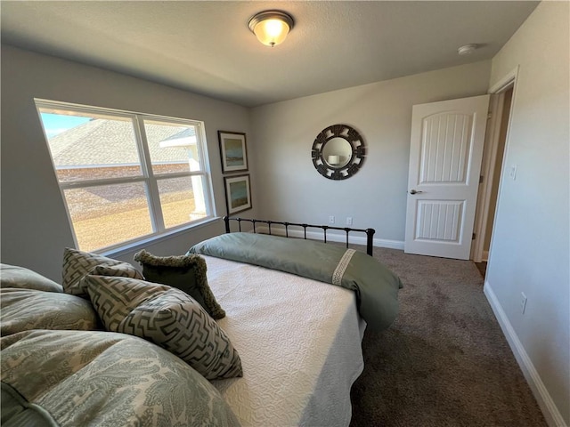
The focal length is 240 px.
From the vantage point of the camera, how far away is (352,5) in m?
1.50

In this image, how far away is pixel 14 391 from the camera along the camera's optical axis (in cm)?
45

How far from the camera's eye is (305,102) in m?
3.59

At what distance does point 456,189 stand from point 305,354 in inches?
111

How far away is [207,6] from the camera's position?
143 centimetres

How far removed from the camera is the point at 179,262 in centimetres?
119

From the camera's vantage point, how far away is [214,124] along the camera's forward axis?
134 inches

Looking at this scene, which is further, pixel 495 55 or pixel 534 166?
pixel 495 55

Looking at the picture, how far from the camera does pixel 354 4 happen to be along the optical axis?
1490 millimetres

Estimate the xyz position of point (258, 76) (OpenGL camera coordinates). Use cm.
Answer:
(-29, 152, -261)

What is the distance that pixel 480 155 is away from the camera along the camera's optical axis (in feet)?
8.59

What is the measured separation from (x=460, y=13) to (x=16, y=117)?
3.27m

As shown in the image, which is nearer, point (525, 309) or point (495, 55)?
point (525, 309)

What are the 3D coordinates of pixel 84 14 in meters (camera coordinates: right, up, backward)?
(-1.22, 1.21, -1.43)

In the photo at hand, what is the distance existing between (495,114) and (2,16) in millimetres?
4112

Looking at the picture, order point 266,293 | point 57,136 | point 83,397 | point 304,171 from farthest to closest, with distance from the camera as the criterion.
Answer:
point 304,171
point 57,136
point 266,293
point 83,397

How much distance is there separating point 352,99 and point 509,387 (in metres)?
3.23

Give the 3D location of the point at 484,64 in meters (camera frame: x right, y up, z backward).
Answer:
(2.16, 1.61, -2.55)

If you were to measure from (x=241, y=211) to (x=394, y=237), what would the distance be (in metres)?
2.43

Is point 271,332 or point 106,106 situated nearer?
point 271,332

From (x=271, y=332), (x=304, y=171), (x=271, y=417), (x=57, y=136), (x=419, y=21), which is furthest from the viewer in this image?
(x=304, y=171)

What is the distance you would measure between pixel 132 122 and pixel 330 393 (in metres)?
2.96

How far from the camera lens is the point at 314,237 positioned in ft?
13.2
